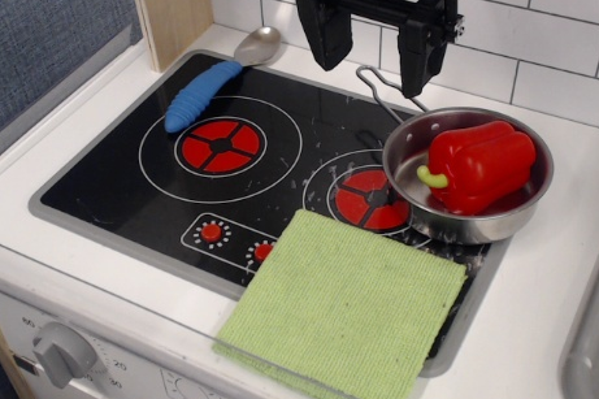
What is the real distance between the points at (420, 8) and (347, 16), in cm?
6.9
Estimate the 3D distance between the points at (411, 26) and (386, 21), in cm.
2.4
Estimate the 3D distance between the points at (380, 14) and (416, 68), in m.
0.033
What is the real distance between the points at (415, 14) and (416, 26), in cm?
0.7
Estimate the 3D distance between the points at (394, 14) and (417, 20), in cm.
1.9
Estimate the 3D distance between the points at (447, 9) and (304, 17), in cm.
8.4
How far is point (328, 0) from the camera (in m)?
0.418
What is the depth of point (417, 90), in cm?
41.2
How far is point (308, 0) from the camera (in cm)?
41.2
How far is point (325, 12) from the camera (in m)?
0.422
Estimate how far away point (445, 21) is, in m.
0.382
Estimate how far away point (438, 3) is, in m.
0.381
